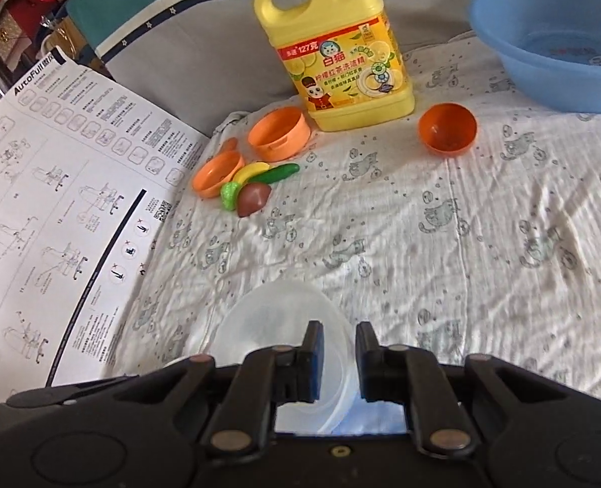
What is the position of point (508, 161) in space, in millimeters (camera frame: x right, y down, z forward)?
(215, -87, 340)

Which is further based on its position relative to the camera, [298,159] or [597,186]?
[298,159]

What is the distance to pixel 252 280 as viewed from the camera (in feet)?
1.337

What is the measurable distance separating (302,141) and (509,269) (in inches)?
13.18

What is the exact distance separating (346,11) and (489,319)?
35.1 centimetres

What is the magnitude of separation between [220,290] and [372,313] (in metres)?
0.193

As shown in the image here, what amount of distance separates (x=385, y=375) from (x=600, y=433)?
60 millimetres

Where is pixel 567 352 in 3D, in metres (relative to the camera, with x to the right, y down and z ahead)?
(0.194, 0.081, 0.215)

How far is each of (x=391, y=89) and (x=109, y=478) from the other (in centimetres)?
47.2

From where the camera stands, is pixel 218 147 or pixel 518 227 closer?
pixel 518 227

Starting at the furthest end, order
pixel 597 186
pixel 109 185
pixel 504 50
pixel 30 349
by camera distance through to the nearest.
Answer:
pixel 109 185
pixel 30 349
pixel 504 50
pixel 597 186

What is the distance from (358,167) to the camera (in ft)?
1.460

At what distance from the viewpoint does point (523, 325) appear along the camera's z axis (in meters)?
0.244

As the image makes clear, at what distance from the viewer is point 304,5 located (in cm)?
37.6

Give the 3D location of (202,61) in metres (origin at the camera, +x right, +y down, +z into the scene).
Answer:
(-0.195, -0.346, 0.641)

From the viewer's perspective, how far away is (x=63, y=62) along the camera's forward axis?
26.27 inches

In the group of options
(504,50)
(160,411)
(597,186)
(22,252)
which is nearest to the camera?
(160,411)

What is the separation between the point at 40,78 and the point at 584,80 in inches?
37.88

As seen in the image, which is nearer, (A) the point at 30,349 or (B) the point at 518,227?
(B) the point at 518,227

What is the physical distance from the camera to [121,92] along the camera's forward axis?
714 millimetres

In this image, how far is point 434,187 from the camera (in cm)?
36.8

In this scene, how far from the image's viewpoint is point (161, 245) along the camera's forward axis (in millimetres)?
570

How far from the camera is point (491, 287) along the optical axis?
0.279 m
